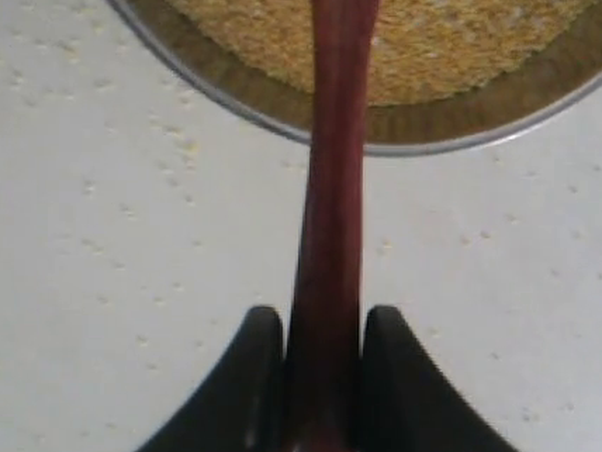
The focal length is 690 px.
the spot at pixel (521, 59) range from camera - 16.1 centimetres.
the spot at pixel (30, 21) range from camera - 19.5 centimetres.
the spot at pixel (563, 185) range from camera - 22.7 centimetres.
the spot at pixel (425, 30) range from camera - 15.9 centimetres.
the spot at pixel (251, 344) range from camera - 10.2 centimetres.
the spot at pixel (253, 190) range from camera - 22.0 centimetres.
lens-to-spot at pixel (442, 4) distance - 15.8 centimetres.
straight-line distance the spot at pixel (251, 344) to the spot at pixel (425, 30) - 9.2 centimetres.
